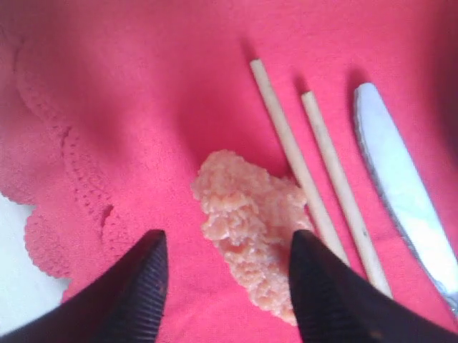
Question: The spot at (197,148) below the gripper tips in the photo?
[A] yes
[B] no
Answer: [B]

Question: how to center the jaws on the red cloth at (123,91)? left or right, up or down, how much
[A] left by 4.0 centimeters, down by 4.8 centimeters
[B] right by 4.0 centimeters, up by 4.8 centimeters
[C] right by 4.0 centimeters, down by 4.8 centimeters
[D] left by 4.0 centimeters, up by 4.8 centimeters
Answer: [D]

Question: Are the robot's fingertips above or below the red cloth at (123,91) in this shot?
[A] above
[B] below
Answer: [B]

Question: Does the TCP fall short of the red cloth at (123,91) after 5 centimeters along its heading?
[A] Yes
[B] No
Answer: [B]

